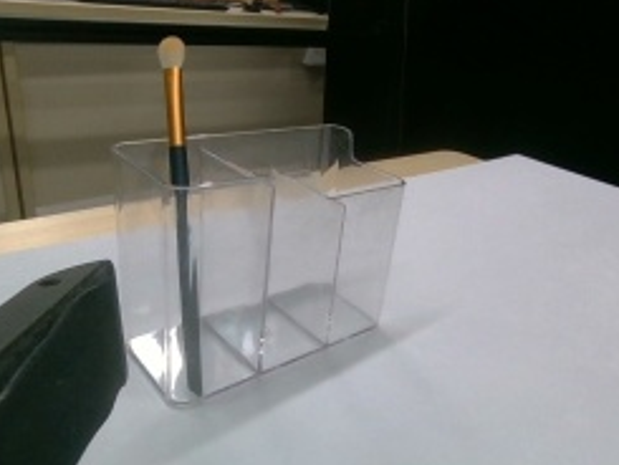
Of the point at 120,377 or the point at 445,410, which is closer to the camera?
the point at 120,377

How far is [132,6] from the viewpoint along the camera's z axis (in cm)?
146.7

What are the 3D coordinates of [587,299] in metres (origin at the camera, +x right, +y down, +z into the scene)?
(0.188, 0.045, 0.361)

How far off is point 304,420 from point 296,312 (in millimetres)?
49

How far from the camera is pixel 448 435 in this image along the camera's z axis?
0.23m

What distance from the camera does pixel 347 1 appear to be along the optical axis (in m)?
1.41

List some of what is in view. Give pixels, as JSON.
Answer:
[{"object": "gold-handled brush", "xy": [175, 180]}]

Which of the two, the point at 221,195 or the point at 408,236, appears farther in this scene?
the point at 408,236

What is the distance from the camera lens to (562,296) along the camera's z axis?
14.18 inches

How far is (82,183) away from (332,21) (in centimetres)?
80.1

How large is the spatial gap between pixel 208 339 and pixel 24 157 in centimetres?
136.5

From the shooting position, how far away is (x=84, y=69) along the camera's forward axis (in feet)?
4.67

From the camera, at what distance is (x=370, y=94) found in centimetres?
154.3

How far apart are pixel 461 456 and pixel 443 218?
0.27 m

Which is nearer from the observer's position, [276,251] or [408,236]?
[276,251]

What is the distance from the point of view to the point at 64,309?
76mm

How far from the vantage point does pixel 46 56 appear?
1354 mm

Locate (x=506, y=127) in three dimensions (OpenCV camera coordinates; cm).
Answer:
(51.2, -27.2, 140.7)
